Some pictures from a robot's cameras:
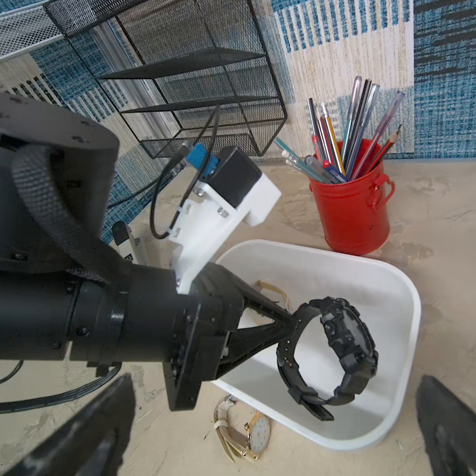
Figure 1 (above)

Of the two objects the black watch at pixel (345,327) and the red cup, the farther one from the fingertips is the red cup.
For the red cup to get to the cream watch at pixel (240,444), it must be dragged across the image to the left.
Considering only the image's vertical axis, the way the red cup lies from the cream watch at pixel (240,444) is up.
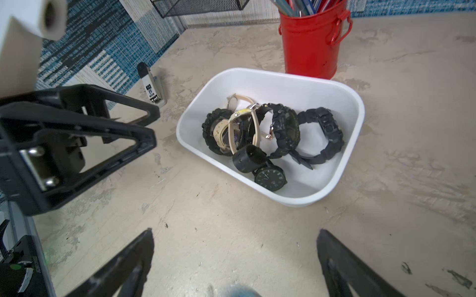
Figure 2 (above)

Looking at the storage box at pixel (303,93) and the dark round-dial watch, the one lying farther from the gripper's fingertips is the storage box.
